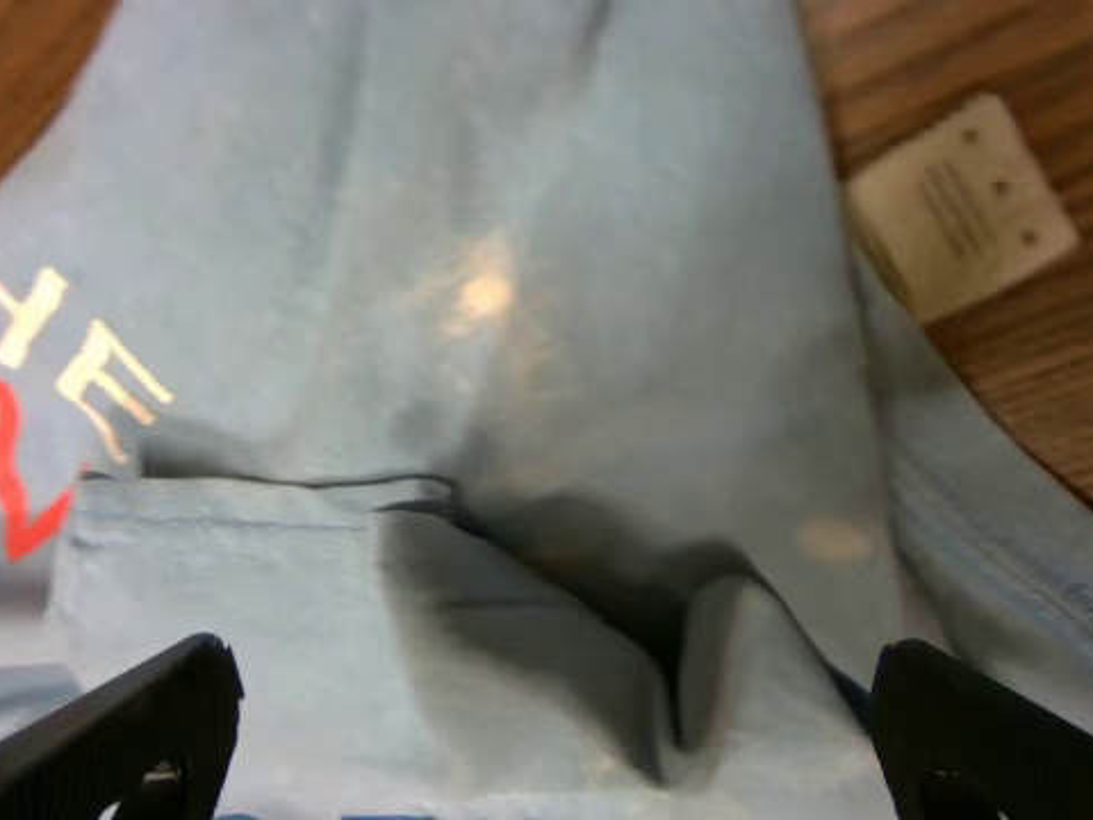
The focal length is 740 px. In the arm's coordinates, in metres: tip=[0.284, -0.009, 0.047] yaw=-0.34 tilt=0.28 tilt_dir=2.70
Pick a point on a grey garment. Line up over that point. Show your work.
Grey garment: pixel (447, 235)
Going straight down, the gripper lands at: (630, 483)
Offset right in the image ~ -0.036 m
Offset up in the image ~ 0.045 m
Image right, in the arm's axes = (cos(yaw), sin(yaw)) = (cos(-0.34), sin(-0.34)) = (0.943, -0.333)
Image up, in the arm's axes = (-sin(yaw), cos(yaw)) = (0.333, 0.943)
Move = offset right * image right + offset up * image up = -0.036 * (0.943, -0.333) + 0.045 * (0.333, 0.943) = (-0.019, 0.054) m
Goal = tip + move = (0.284, -0.009) + (-0.019, 0.054) = (0.265, 0.045) m
Length of the move = sqrt((-0.019)**2 + 0.054**2) = 0.057 m
Lined up already (within 0.02 m)? 0.057 >= 0.02, so no
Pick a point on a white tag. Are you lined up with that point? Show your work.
White tag: pixel (962, 219)
Going straight down, the gripper lands at: (630, 483)
Offset right in the image ~ 0.049 m
Offset up in the image ~ 0.052 m
Image right, in the arm's axes = (cos(yaw), sin(yaw)) = (cos(-0.34), sin(-0.34)) = (0.943, -0.333)
Image up, in the arm's axes = (-sin(yaw), cos(yaw)) = (0.333, 0.943)
Move = offset right * image right + offset up * image up = 0.049 * (0.943, -0.333) + 0.052 * (0.333, 0.943) = (0.064, 0.033) m
Goal = tip + move = (0.284, -0.009) + (0.064, 0.033) = (0.348, 0.024) m
Length of the move = sqrt(0.064**2 + 0.033**2) = 0.072 m
Lined up (within 0.02 m)? 0.072 >= 0.02, so no
